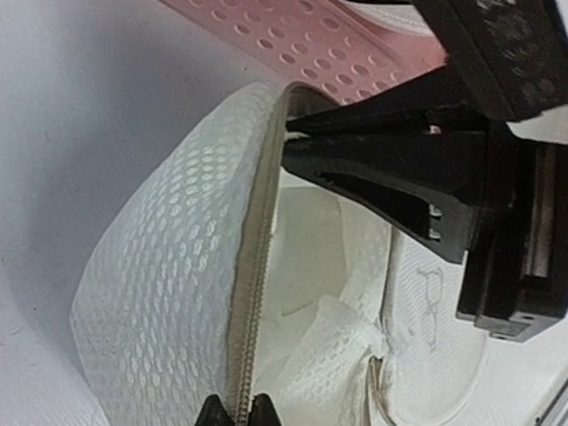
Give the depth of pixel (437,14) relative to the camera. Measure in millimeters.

The camera is 70 millimeters from pixel (437,14).

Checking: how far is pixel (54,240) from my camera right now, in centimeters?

Roughly 20.6 centimeters.

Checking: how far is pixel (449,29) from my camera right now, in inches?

Looks like 2.8 inches.

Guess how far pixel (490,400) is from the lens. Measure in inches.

The camera is 13.0 inches from pixel (490,400).

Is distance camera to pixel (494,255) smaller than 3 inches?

no

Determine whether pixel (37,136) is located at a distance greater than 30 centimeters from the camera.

no

